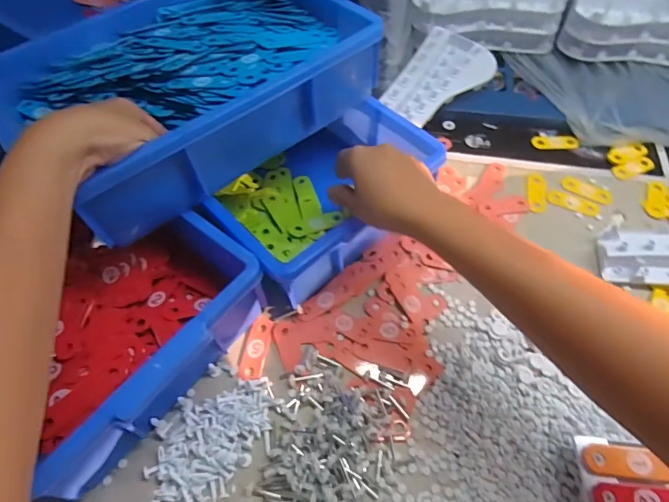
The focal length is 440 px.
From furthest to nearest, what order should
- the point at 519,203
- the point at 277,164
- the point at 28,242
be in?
the point at 277,164, the point at 519,203, the point at 28,242

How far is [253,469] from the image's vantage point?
0.415m

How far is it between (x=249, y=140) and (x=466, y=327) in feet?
0.991

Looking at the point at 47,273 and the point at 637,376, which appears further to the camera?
the point at 47,273

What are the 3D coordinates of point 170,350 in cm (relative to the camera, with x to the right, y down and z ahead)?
(-13.6, 8.2, 38.5)

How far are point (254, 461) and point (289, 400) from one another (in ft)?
0.196

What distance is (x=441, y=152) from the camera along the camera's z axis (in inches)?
19.29

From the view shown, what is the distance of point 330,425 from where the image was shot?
16.43 inches

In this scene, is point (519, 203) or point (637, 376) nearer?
point (637, 376)

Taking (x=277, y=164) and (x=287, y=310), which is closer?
(x=287, y=310)

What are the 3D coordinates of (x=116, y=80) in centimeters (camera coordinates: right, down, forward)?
(-23.4, -18.4, 48.1)

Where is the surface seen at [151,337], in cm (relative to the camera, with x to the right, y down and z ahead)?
(-18.5, 8.7, 46.8)

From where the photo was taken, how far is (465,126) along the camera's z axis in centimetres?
65.1

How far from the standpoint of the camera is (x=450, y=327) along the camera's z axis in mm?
476

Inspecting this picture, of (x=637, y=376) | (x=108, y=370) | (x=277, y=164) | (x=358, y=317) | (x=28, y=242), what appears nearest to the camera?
(x=637, y=376)

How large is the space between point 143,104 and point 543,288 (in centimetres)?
43.9

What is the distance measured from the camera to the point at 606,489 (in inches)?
13.98

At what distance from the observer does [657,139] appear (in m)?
0.588

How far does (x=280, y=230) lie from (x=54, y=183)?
26.0 cm

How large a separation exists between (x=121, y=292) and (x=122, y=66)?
24.2cm

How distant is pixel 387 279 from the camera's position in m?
0.505

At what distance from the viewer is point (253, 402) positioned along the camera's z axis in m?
0.443

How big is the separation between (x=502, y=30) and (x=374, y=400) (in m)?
0.596
